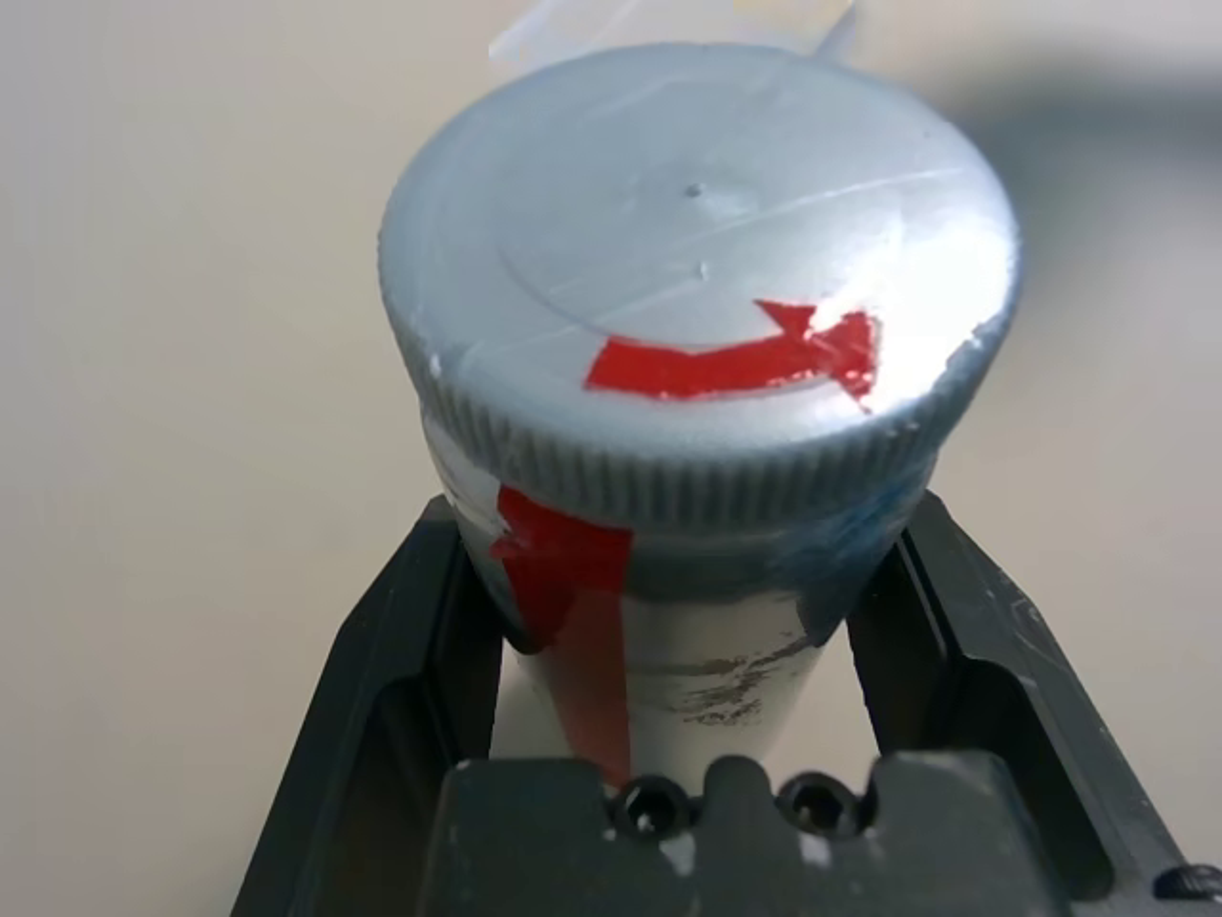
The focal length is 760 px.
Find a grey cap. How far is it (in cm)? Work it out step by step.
Position in the image: (613, 243)
Opposite edges: (382, 286), (1014, 286)
Span in pixels = 1014 - 382 = 632 px
True span ≈ 5.4 cm
Distance = focal length * true span / span in pixels = 760 * 5.4 / 632 = 6.5 cm
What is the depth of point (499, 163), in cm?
7.2
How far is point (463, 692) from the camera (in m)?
0.088
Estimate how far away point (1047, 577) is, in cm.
19.5
